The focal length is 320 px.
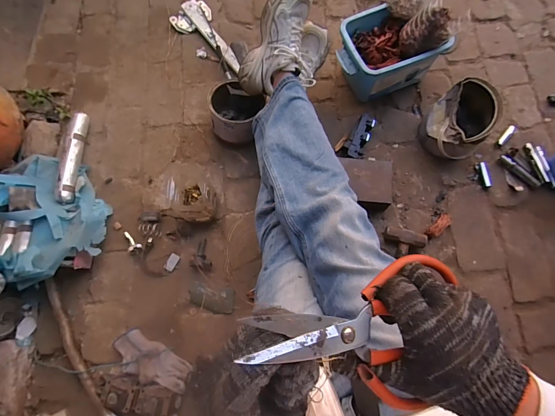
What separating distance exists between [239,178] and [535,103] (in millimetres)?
829

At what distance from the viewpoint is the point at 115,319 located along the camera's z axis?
835 millimetres

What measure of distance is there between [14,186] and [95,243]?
247 millimetres

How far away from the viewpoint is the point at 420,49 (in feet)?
2.51

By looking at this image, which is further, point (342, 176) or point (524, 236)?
point (524, 236)

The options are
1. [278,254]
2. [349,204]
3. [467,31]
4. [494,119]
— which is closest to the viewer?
[349,204]

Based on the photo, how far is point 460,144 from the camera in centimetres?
74.8

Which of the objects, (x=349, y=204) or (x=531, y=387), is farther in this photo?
(x=349, y=204)

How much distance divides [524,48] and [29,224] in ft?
4.67

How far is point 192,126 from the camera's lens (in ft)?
3.08

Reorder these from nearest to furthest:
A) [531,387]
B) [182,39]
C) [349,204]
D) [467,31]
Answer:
1. [531,387]
2. [349,204]
3. [467,31]
4. [182,39]

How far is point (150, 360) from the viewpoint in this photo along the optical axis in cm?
77.6

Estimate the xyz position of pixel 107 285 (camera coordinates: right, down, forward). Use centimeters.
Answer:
(-45.0, 20.6, 85.6)

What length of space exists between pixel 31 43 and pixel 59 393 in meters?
1.05

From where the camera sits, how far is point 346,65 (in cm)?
82.1

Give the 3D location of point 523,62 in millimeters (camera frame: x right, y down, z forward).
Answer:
(687, -404, 865)

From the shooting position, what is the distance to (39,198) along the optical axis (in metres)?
0.85

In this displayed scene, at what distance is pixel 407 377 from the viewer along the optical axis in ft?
0.79

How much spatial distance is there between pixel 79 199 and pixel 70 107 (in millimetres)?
330

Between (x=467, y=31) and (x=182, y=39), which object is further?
(x=182, y=39)

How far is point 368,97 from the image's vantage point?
88.9 centimetres

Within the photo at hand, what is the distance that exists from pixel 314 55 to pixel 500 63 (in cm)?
54.3

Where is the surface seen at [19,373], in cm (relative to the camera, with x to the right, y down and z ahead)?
(-63.8, 41.1, 80.2)
